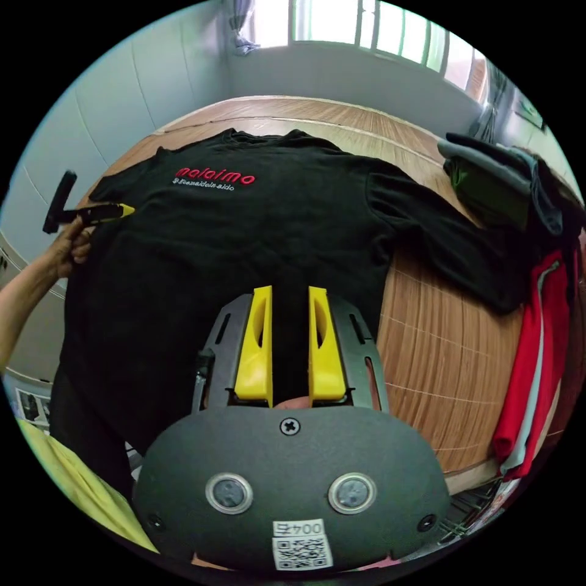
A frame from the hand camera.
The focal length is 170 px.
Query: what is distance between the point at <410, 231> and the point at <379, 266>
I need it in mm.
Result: Close to 88 mm.
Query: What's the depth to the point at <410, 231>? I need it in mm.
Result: It's 210 mm away.
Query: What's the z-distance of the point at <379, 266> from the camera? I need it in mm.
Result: Roughly 204 mm.
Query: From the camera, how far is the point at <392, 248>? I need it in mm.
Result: Roughly 215 mm.
